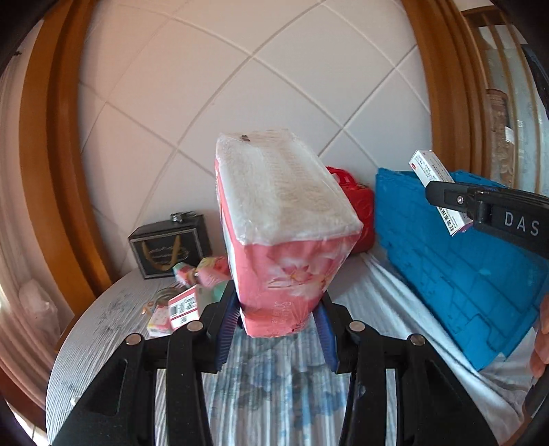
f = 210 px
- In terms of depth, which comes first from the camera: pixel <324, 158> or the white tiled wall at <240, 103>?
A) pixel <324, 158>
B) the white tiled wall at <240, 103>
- B) the white tiled wall at <240, 103>
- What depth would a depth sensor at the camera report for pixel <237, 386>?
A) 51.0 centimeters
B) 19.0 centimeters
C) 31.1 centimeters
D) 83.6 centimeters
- C) 31.1 centimeters
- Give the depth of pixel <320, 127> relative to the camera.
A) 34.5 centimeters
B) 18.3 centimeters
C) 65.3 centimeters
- C) 65.3 centimeters
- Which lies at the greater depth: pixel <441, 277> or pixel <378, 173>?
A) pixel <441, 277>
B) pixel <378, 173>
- B) pixel <378, 173>
